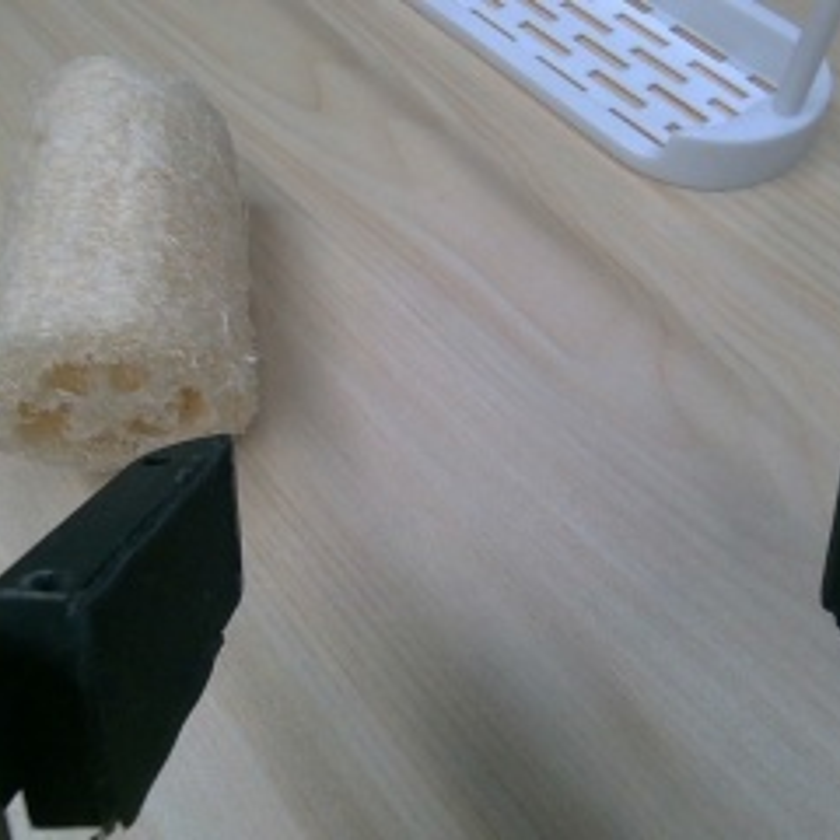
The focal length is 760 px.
Query: Measure the loofah sponge for me, longest side. Report lengths in meters. Just the number.
Result: 0.086
Query: Tell me: the white slotted soap tray or the loofah sponge, which is nearer the camera?
Result: loofah sponge
